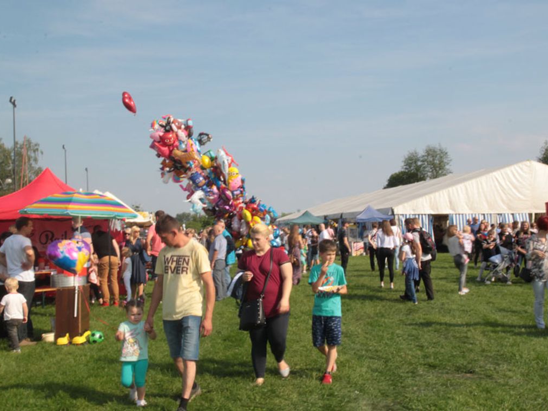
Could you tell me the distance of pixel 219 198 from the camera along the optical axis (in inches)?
443

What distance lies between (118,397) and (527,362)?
179 inches

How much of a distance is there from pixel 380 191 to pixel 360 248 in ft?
46.0

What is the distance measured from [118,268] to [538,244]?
858 centimetres

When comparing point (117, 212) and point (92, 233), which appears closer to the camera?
point (117, 212)

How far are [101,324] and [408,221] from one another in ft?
19.8

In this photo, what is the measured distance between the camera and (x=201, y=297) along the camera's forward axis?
16.0ft

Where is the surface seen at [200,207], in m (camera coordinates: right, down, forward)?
(-1.52, 0.05, 11.26)

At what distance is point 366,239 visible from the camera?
21.1 m

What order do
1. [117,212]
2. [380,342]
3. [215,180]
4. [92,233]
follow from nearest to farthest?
[380,342] → [117,212] → [215,180] → [92,233]

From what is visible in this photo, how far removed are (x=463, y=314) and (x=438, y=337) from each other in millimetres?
1961

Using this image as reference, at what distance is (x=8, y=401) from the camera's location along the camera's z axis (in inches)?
208

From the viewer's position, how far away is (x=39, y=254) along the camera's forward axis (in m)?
12.7

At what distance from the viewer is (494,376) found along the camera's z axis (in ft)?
19.0

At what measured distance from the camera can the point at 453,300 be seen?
11.0m

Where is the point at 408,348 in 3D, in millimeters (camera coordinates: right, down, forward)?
(1755, 1873, 7170)

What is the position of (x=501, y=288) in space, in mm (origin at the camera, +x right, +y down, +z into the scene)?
(5391, 1971, 13017)

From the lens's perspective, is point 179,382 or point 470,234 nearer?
point 179,382

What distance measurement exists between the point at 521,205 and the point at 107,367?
1060 inches

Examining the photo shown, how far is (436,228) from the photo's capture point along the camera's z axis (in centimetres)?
3013

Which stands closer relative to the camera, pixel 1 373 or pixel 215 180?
pixel 1 373

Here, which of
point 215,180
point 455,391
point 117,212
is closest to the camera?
point 455,391

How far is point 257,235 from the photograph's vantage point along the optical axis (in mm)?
5370
